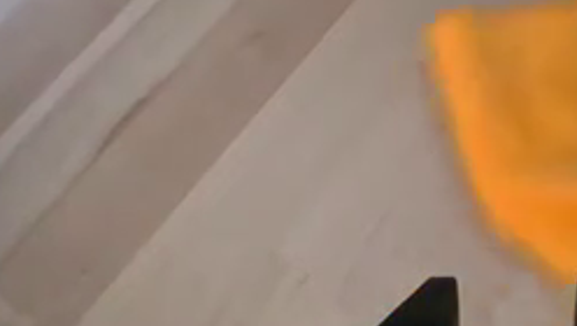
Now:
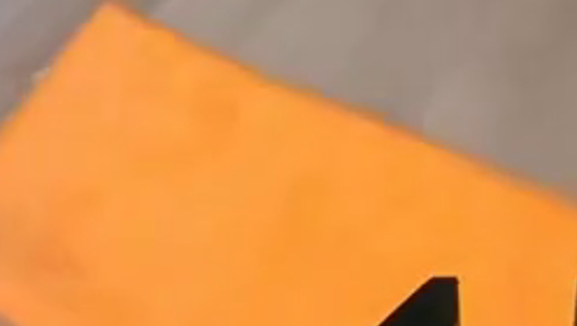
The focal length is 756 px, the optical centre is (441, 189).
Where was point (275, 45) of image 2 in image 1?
[500, 0]
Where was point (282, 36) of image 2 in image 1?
out of view
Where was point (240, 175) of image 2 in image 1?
[474, 136]
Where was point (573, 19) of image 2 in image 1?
out of view
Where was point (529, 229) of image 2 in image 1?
out of view
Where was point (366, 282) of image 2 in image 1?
out of view
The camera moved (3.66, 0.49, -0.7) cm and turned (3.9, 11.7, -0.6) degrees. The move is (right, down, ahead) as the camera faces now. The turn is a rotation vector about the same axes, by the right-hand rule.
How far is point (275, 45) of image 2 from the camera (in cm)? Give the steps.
Match in image 1: (500, 0)
Lens distortion: small
Corrected for the turn = (500, 0) rotated by (-3.9, -11.7, 0.6) degrees = (347, 53)
Disparity in x = 347 - 275 = 72 px
Pixels from centre = 347 - 441 = -94 px
Depth = (focal length * move right - pixels from centre * move ahead) / disparity = (756 * 3.66 - (-94) * (-0.7)) / 72 = (2766.96 - 65.8) / 72 = 2701.16 / 72 = 37.5 cm
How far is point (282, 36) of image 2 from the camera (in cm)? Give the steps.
Match in image 1: out of view, so can't triangulate
Depth ≈ 37.6 cm
